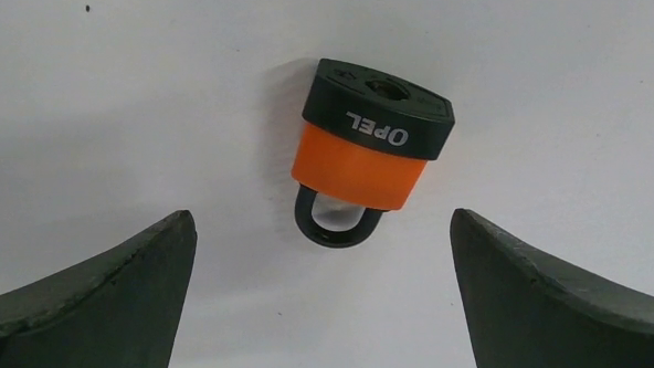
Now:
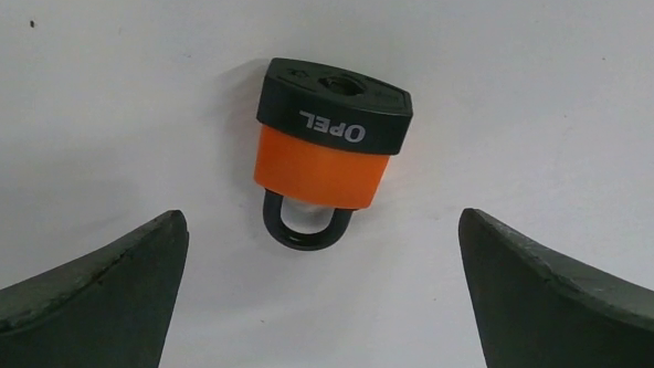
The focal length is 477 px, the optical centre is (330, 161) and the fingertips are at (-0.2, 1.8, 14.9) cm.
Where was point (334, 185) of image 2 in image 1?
[370, 185]
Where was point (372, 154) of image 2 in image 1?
[411, 158]
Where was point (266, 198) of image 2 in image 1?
[300, 194]
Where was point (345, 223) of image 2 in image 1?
[374, 223]
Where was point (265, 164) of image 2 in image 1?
[304, 160]
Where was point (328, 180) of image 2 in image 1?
[365, 181]
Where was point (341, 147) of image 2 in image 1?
[383, 149]
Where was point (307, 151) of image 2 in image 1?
[348, 151]
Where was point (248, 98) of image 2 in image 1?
[290, 95]
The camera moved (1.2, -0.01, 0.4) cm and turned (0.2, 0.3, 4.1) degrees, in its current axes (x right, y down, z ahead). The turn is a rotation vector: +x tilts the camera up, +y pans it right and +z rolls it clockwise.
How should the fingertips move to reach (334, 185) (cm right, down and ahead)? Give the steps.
In image 1: (370, 185)
Lens distortion: small
Without the rotation = (370, 185) rotated by (-0.2, -0.3, -4.1) degrees = (369, 184)
Disparity in x = 369 - 334 = 35 px
Pixels from centre = 369 - 330 = 39 px
Depth = (focal length * move right - pixels from centre * move ahead) / disparity = (477 * 1.2 - 39 * 0.4) / 35 = (572.4 - 15.6) / 35 = 556.8 / 35 = 15.9 cm
Right of the camera = (x - centre x) * depth / focal length = (334 - 330) * 15.9 / 477 = 0.1 cm
Down from the camera = (y - centre y) * depth / focal length = (185 - 161) * 15.9 / 477 = 0.8 cm
From the fingertips = (right, down, depth) - fingertips = (0.1, 0.8, 15.9) - (-0.2, 1.8, 14.9) = (0.3, -1.0, 1.0) cm
Between the fingers? maybe
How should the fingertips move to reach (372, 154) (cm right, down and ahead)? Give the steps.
In image 1: (411, 158)
Lens distortion: small
Without the rotation = (411, 158) rotated by (-0.2, -0.3, -4.1) degrees = (408, 154)
Disparity in x = 408 - 372 = 36 px
Pixels from centre = 408 - 330 = 78 px
Depth = (focal length * move right - pixels from centre * move ahead) / disparity = (477 * 1.2 - 78 * 0.4) / 36 = (572.4 - 31.2) / 36 = 541.2 / 36 = 15.0 cm
Right of the camera = (x - centre x) * depth / focal length = (372 - 330) * 15.0 / 477 = 1.3 cm
Down from the camera = (y - centre y) * depth / focal length = (154 - 161) * 15.0 / 477 = -0.2 cm
From the fingertips = (right, down, depth) - fingertips = (1.3, -0.2, 15.0) - (-0.2, 1.8, 14.9) = (1.5, -2.0, 0.1) cm
Between the fingers? no
